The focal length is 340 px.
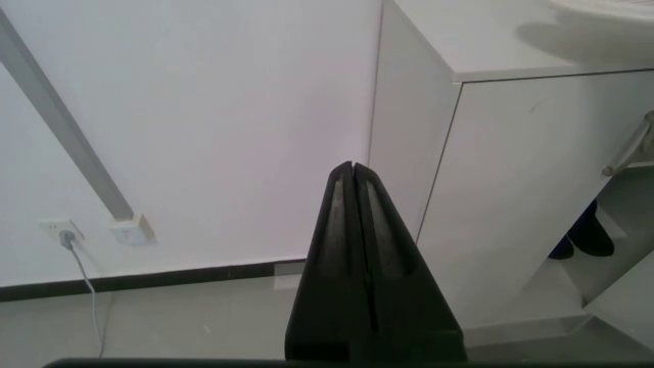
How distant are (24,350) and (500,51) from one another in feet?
4.143

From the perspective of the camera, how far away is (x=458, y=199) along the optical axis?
1.326 feet

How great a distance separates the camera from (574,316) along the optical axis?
2.781ft

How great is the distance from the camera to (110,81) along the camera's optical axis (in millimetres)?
558

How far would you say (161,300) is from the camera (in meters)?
0.968

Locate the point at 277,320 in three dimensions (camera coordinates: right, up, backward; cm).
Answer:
(-13.1, -36.9, -92.6)

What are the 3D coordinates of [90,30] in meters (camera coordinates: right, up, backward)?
(-0.353, 0.237, -0.503)

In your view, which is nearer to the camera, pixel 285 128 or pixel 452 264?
pixel 452 264

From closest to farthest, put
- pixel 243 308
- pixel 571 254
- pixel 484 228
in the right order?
pixel 484 228 → pixel 571 254 → pixel 243 308

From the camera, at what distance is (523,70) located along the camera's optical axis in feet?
0.954

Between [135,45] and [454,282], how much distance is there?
2.136ft

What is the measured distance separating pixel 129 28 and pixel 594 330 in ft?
4.150

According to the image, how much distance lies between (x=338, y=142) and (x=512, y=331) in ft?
2.325

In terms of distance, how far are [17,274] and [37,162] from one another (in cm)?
47.0

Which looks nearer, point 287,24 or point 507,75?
point 507,75

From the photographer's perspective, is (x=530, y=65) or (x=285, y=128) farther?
(x=285, y=128)

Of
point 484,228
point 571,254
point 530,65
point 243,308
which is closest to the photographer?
point 530,65

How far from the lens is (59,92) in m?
0.564

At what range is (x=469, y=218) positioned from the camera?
1.441 feet

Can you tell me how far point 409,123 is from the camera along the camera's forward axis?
437 millimetres

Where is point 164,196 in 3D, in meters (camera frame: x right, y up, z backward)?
(-0.359, -0.021, -0.748)

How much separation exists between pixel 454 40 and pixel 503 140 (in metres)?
0.114

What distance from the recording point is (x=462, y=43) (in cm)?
33.1
